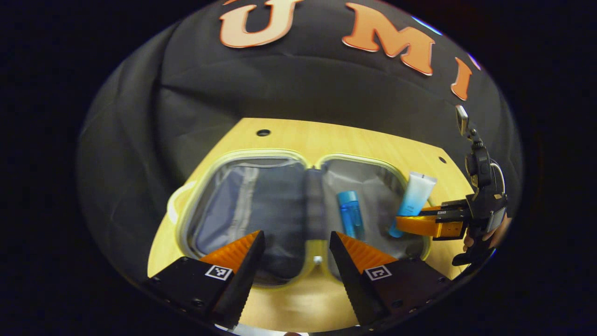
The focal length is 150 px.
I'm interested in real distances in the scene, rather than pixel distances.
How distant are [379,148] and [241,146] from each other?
0.49 m

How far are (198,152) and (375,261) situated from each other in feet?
2.83

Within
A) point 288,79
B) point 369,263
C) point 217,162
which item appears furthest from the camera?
point 288,79

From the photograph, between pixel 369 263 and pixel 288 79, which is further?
pixel 288 79

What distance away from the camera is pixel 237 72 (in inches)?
15.65

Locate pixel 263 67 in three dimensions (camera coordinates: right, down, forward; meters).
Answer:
(-0.120, -0.405, 0.387)

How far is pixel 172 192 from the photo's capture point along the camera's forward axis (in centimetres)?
64.9

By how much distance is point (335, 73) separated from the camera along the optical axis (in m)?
0.40

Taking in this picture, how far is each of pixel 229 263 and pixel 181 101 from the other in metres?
0.79

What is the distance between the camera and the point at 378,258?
77 millimetres

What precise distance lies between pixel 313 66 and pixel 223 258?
567 millimetres

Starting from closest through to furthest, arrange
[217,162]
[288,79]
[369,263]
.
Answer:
[369,263]
[217,162]
[288,79]

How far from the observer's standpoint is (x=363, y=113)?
0.50m

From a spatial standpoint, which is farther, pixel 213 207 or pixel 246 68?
pixel 246 68

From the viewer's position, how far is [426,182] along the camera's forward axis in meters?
0.16

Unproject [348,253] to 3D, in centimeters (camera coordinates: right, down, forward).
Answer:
(3.8, 7.2, 9.4)

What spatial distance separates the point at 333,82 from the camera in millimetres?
435

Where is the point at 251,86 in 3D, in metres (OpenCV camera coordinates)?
(-0.175, -0.357, 0.454)

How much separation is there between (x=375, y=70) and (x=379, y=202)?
47.2 cm

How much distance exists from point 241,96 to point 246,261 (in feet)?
1.99

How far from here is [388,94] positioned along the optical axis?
403 millimetres

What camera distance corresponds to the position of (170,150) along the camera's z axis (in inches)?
24.01
